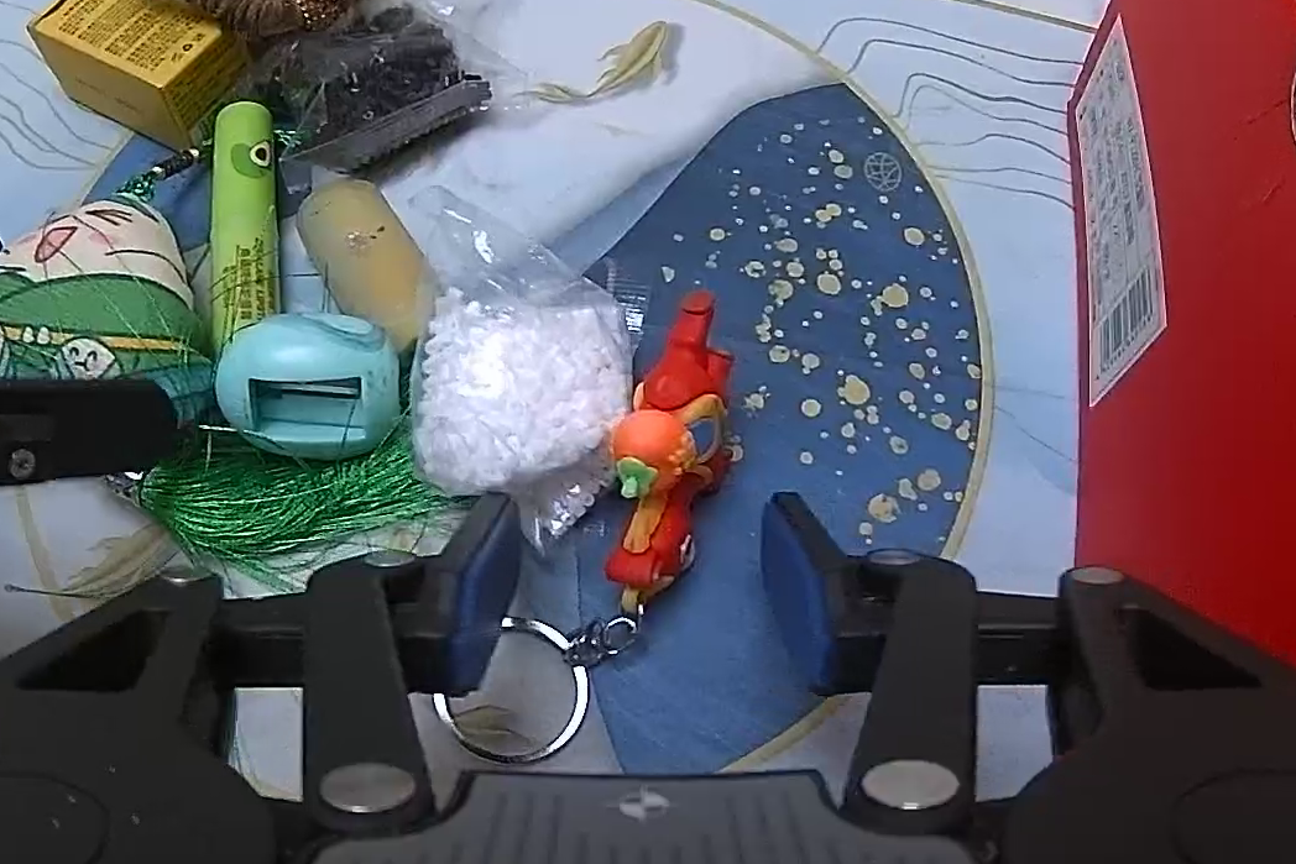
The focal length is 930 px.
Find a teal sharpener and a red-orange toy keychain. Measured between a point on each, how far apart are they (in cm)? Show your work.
Teal sharpener: at (302, 382), depth: about 17.4 cm
Red-orange toy keychain: at (673, 454), depth: about 16.2 cm
Difference in the image plane: about 7.3 cm
Depth difference = 17.4 - 16.2 = 1.2 cm
Total distance = sqrt(difference in the image plane^2 + depth difference^2) = sqrt(7.3^2 + 1.2^2) = 7.4 cm
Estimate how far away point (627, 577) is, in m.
0.163
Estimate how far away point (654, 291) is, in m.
0.219
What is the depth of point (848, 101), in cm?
25.7
